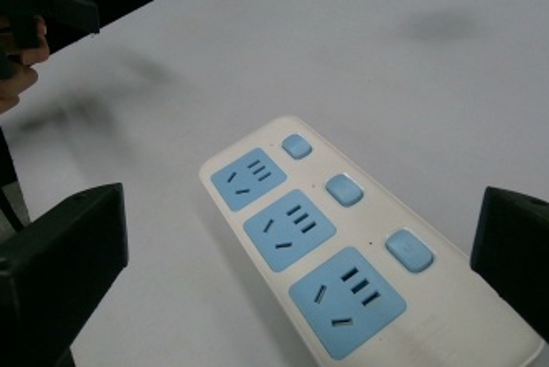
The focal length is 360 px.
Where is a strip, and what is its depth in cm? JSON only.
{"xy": [325, 243], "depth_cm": 15.7}
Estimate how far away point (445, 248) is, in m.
0.140
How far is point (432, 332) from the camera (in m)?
0.122
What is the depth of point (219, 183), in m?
0.200
